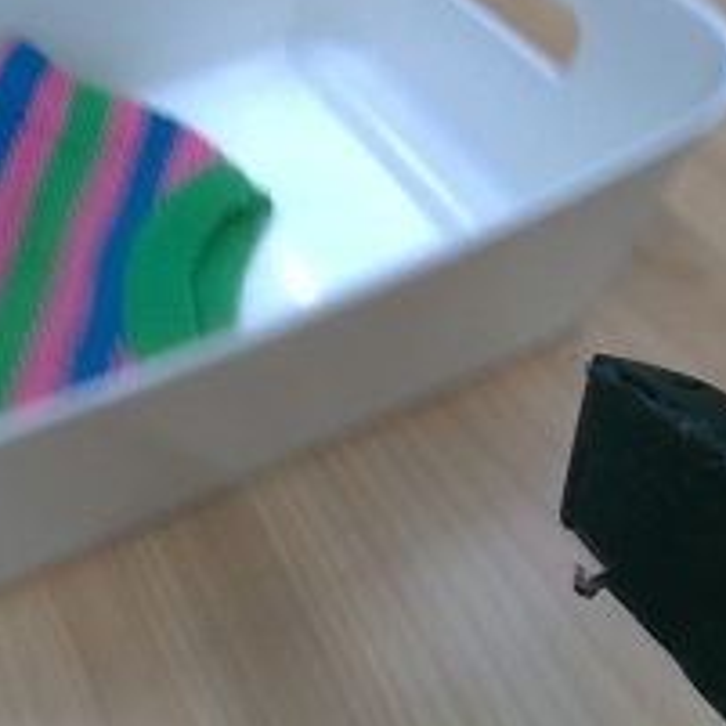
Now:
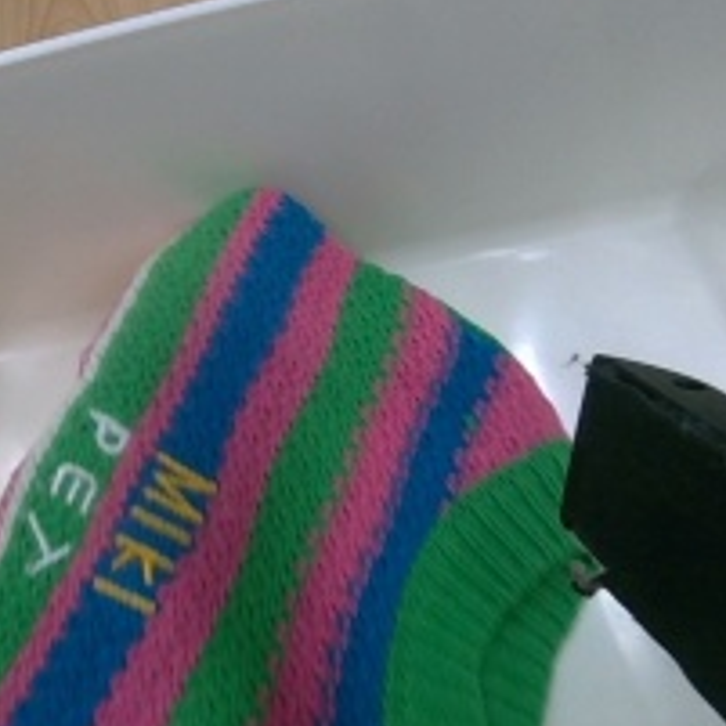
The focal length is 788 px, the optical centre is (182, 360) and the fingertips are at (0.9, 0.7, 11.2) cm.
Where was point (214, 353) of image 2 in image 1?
out of view
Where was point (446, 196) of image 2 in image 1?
[132, 48]
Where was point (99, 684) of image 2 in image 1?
out of view
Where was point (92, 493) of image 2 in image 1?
out of view
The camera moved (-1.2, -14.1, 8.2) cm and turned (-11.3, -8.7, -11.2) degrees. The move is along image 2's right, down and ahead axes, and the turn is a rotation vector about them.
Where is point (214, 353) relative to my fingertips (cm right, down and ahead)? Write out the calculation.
Match in image 1: out of view, so can't triangulate
Depth ≈ 17.0 cm
Right of the camera = (x - centre x) · depth / focal length = (214 - 182) · 17.0 / 788 = 0.7 cm
Down from the camera = (y - centre y) · depth / focal length = (353 - 360) · 17.0 / 788 = -0.2 cm
From the fingertips = (right, down, depth) - fingertips = (0.7, -0.2, 17.0) - (0.9, 0.7, 11.2) = (-0.2, -0.9, 5.8) cm
If I closed now, would that point be between the fingertips? no
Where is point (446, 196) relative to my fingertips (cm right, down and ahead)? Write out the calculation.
Match in image 1: (132, 48)
Lens distortion: small
Without the rotation = (132, 48) rotated by (11.3, 8.7, 11.2) degrees = (338, -145)
Disparity in y = -145 - 196 = -341 px
Pixels from centre = -145 - 360 = -505 px
Depth = (focal length · move down - pixels from centre · move ahead) / disparity = (788 · (-14.1) - (-505) · 8.2) / (-341) = (-11110.8 - (-4141)) / (-341) = -6969.8 / (-341) = 20.4 cm
Right of the camera = (x - centre x) · depth / focal length = (446 - 182) · 20.4 / 788 = 6.8 cm
Down from the camera = (y - centre y) · depth / focal length = (196 - 360) · 20.4 / 788 = -4.2 cm
From the fingertips = (right, down, depth) - fingertips = (6.8, -4.2, 20.4) - (0.9, 0.7, 11.2) = (5.9, -4.9, 9.2) cm
If I closed now, would that point be between the fingertips? no
